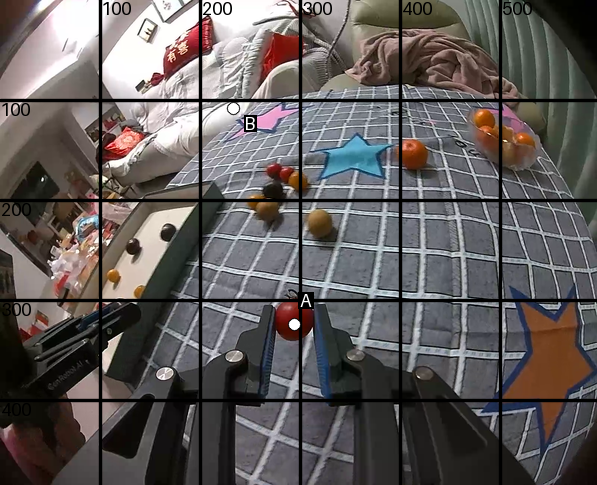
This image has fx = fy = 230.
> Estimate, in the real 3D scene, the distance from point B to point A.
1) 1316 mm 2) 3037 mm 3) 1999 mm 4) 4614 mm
1
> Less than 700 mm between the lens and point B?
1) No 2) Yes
1
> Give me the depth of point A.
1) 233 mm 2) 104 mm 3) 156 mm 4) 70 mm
2
